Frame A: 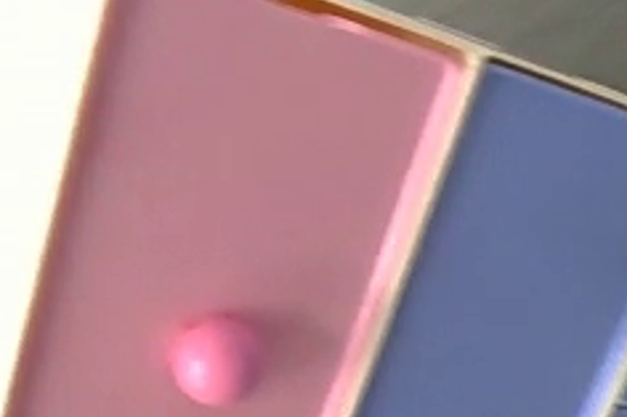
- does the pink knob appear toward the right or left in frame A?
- Left.
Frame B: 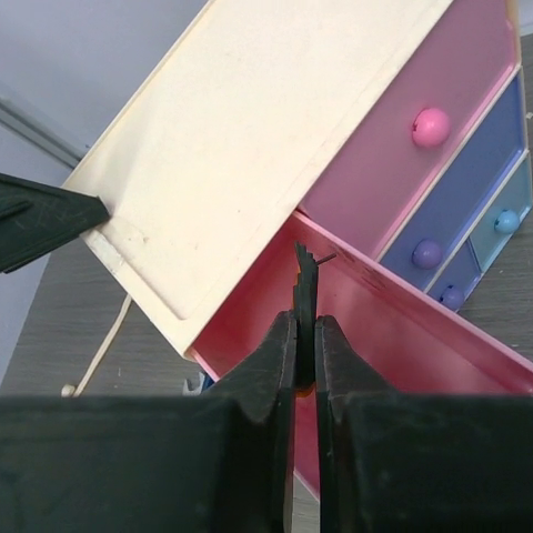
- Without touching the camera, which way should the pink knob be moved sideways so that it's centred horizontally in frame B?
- Left.
